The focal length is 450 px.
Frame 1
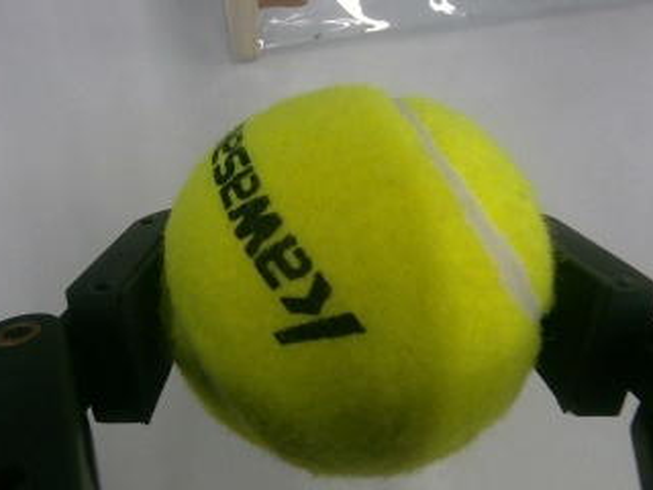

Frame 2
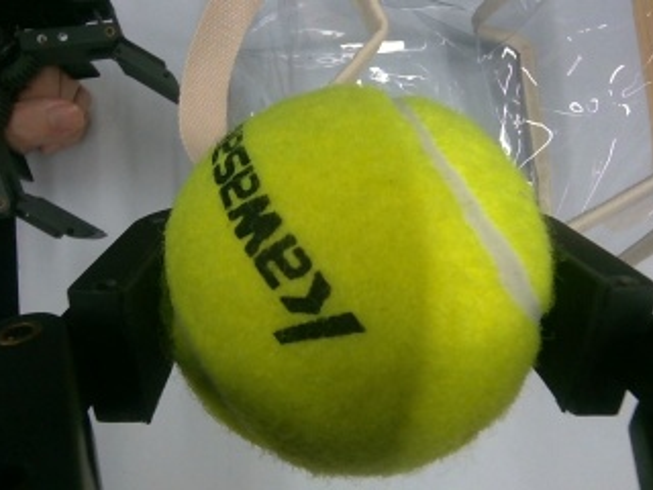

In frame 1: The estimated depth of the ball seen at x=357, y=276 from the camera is 2 inches.
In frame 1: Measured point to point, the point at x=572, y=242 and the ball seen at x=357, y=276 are 2 inches apart.
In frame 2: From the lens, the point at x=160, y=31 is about 13 inches away.
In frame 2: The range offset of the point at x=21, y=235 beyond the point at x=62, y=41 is 4 inches.
